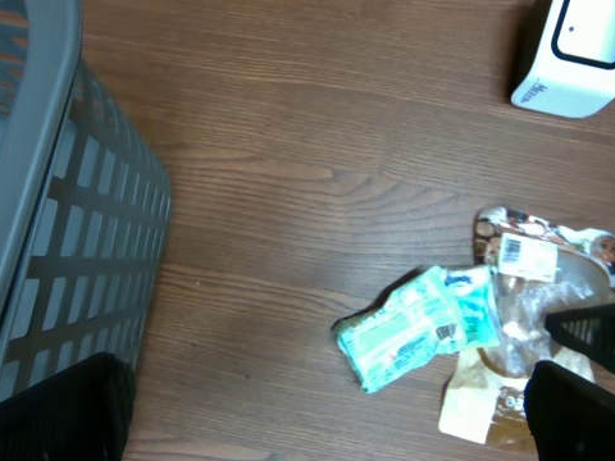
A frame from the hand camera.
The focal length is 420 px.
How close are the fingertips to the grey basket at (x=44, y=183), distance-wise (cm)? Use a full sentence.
From the end effector fingertips to the grey basket it is 13.2 cm.
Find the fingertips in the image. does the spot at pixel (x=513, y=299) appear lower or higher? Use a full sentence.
The spot at pixel (x=513, y=299) is higher in the image.
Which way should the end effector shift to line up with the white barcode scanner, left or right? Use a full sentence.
To center on the white barcode scanner, the arm must translate right.
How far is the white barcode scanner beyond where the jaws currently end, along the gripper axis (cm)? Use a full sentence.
Along the tool axis, the white barcode scanner sits beyond the tool tip by 34.7 cm.
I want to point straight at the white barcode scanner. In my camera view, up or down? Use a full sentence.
Per the wrist feed, pointing the jaws at the white barcode scanner needs a move up.
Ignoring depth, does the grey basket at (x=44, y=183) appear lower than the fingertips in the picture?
No.
